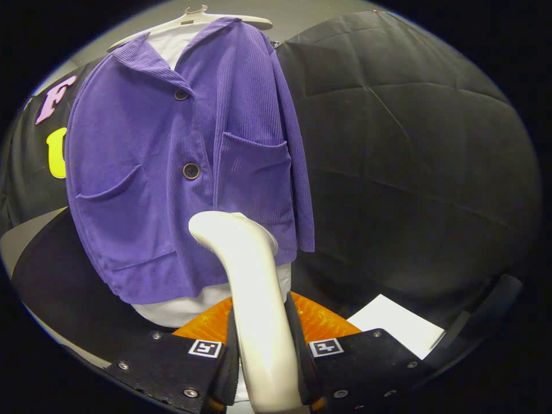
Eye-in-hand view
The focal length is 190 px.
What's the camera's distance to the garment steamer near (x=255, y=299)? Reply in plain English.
The camera's distance to the garment steamer near (x=255, y=299) comes out to 10.1cm.
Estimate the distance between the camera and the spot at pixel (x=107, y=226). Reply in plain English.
The photo places the spot at pixel (x=107, y=226) at a depth of 18.3cm.
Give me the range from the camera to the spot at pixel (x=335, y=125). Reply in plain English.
The camera is separated from the spot at pixel (x=335, y=125) by 64.2cm.
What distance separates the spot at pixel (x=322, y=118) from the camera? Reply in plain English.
The scene depth at the spot at pixel (x=322, y=118) is 68.3cm.
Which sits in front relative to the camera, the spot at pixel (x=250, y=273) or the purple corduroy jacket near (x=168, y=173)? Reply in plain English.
Between the spot at pixel (x=250, y=273) and the purple corduroy jacket near (x=168, y=173), the one more in the foreground is the spot at pixel (x=250, y=273).
